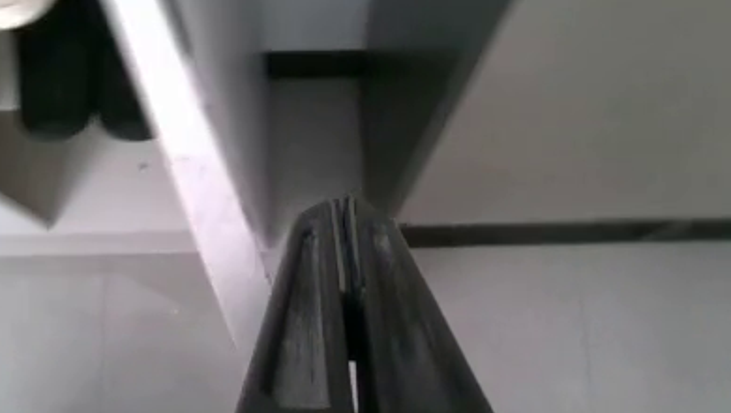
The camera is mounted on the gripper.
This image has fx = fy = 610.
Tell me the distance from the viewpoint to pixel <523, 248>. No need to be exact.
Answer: 1050 millimetres.
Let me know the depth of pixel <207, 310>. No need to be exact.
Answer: 962 millimetres.
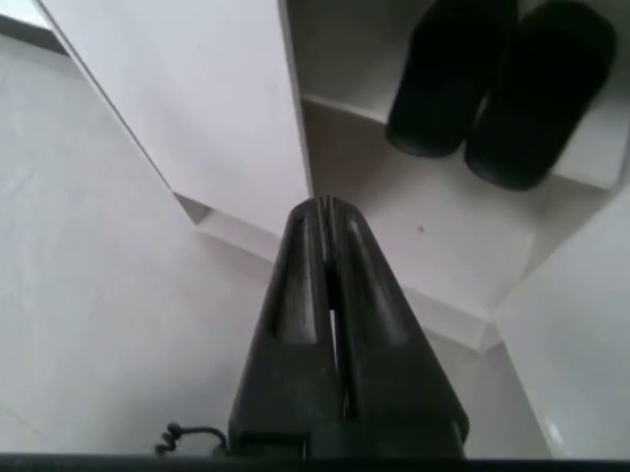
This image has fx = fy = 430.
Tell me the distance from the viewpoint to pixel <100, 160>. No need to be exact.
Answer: 993 millimetres.
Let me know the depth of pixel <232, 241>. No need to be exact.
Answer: 852 millimetres.
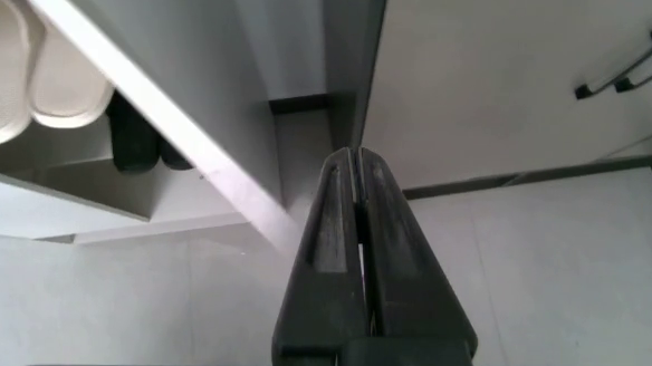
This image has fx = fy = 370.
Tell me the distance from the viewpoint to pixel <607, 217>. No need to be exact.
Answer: 999 millimetres.
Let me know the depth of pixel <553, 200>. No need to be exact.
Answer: 1006 millimetres.
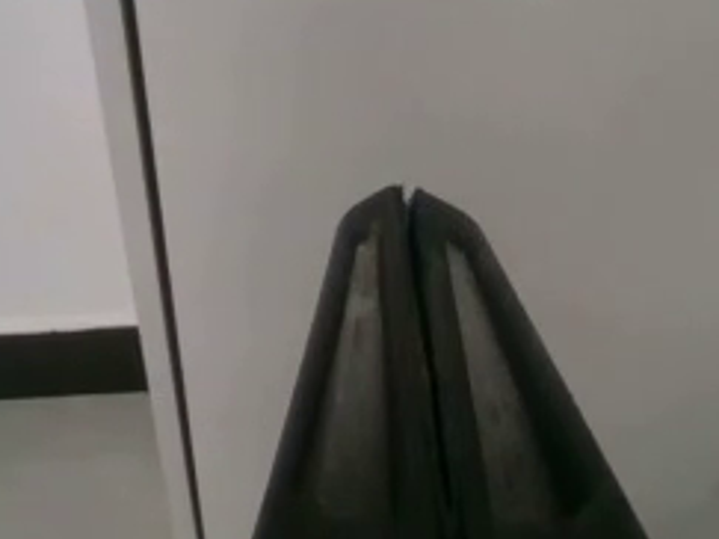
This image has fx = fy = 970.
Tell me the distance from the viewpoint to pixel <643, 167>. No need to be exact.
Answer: 327 millimetres.
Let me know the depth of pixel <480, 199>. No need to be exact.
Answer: 324 millimetres.
